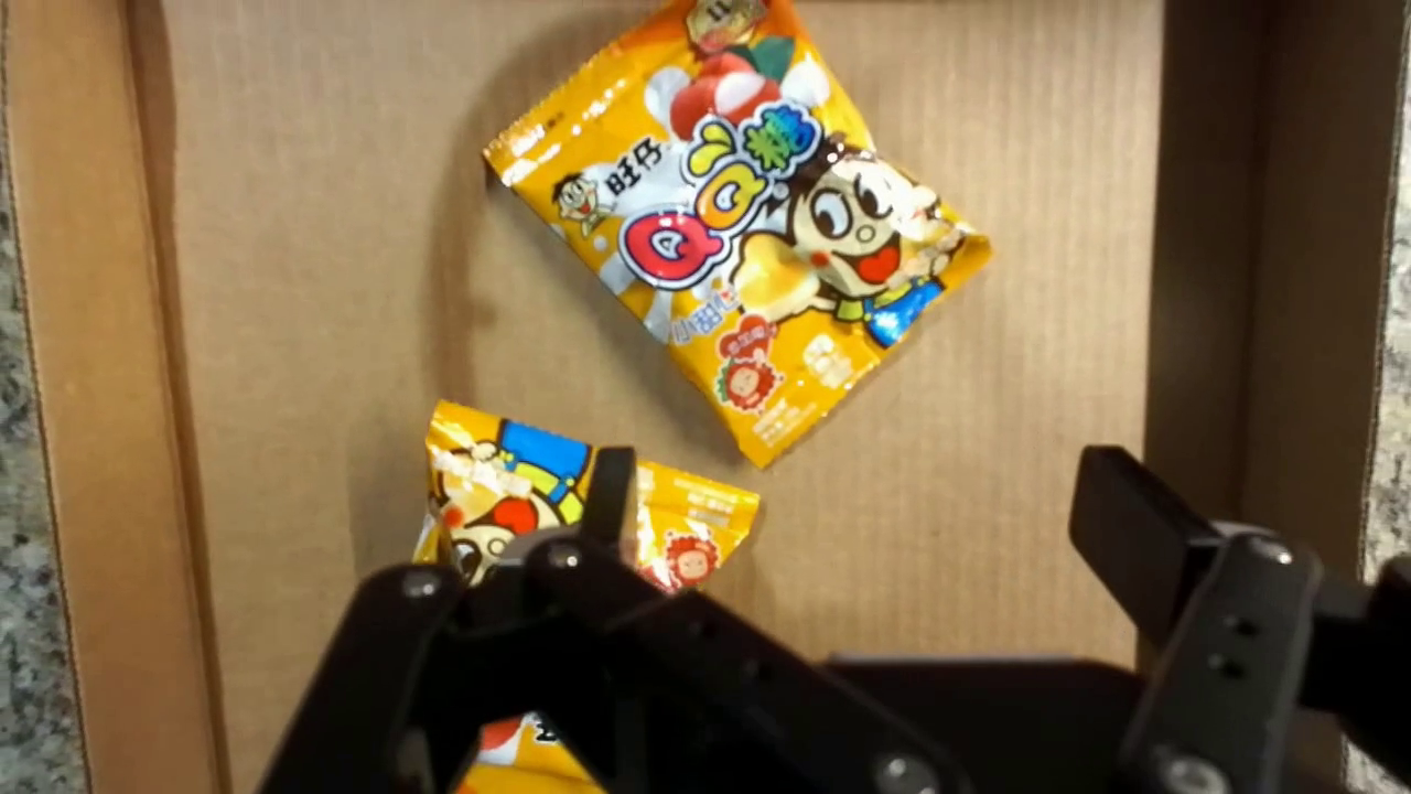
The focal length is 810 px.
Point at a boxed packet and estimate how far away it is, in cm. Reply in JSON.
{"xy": [776, 249], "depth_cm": 21.3}
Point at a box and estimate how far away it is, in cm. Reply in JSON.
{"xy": [281, 251], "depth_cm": 21.1}
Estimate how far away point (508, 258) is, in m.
0.219
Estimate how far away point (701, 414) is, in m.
0.232
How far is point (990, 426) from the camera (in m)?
0.243
